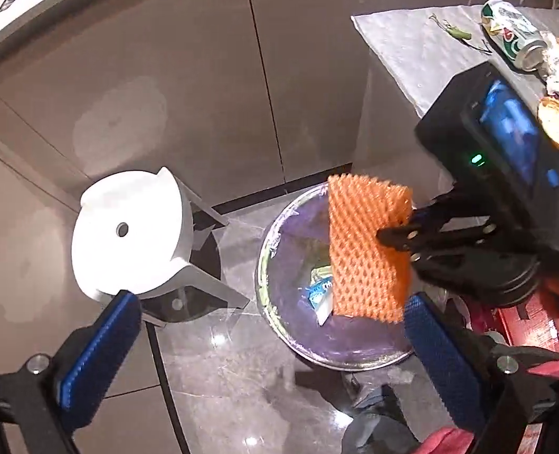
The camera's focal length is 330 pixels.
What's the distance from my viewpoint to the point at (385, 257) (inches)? 10.5 in
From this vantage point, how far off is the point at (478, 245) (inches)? 6.4 in
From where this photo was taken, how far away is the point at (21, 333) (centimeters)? 39.8 cm
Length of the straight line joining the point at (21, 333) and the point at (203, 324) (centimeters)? 61.3 cm
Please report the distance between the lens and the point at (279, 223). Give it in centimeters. 45.7 cm
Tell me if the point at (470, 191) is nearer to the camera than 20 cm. Yes
